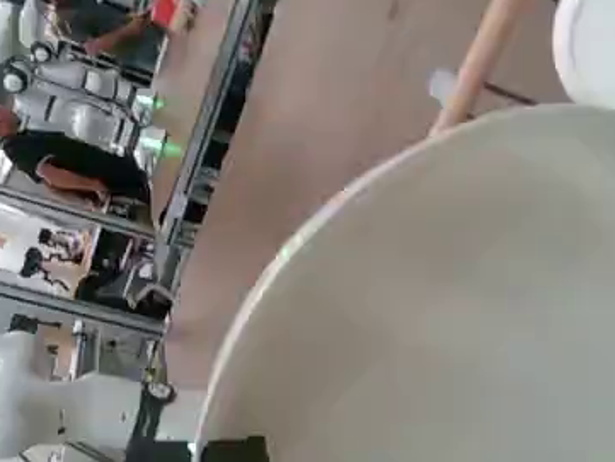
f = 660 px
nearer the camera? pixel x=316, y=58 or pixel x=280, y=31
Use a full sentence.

Of pixel x=316, y=58 and pixel x=280, y=31, the camera is closer to pixel x=316, y=58.

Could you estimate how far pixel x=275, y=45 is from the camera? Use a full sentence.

Pixel x=275, y=45 lies at roughly 1.49 meters from the camera.

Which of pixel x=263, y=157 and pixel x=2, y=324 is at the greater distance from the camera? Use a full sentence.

In terms of distance to the camera, between pixel x=263, y=157 and pixel x=2, y=324 the larger belongs to pixel x=2, y=324.

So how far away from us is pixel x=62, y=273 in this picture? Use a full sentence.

The depth of pixel x=62, y=273 is 5.74 meters.

